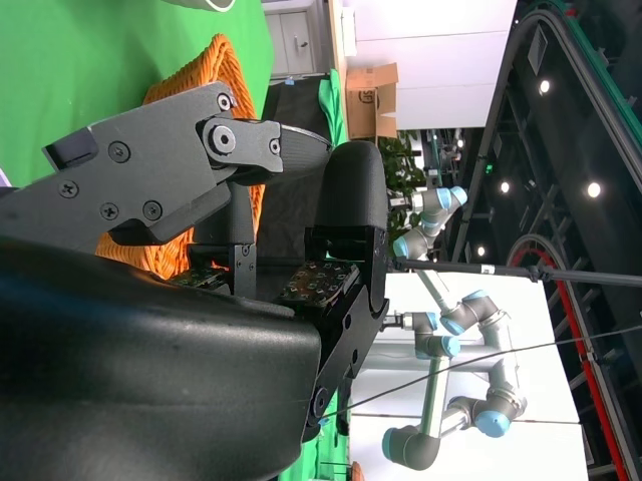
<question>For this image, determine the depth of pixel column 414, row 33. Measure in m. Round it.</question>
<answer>1.81 m</answer>
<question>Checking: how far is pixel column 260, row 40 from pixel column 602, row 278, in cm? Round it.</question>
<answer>82 cm</answer>
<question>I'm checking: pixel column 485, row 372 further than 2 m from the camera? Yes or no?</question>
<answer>no</answer>
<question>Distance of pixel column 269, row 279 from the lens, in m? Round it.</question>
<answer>0.89 m</answer>
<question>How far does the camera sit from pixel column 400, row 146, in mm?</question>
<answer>3078 mm</answer>
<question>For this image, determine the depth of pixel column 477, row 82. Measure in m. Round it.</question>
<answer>2.00 m</answer>
